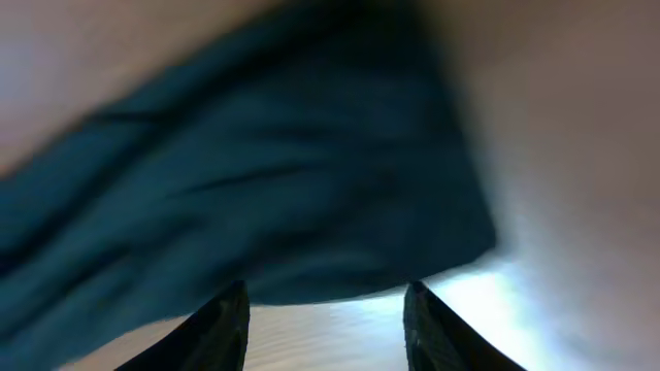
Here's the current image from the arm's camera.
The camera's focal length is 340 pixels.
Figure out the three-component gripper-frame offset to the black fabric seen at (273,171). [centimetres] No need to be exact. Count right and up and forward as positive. -3, 1, 9
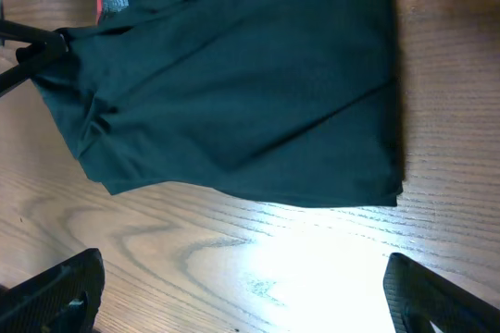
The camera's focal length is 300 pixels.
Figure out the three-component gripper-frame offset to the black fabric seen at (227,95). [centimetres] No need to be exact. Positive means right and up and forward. -2, 2, 17
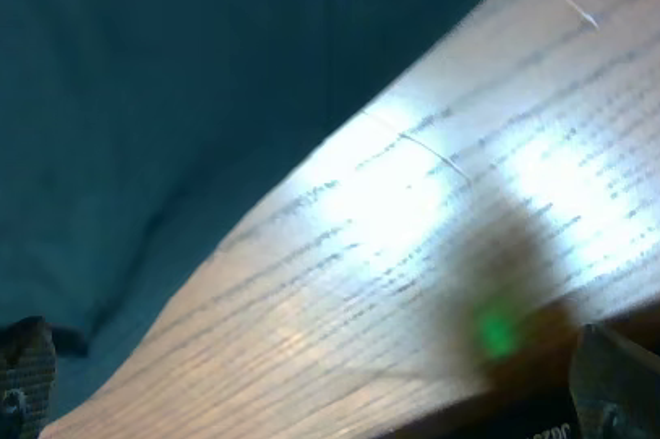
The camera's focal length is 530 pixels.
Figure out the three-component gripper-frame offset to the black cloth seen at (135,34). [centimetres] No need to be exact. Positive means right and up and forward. -6, 4, 10
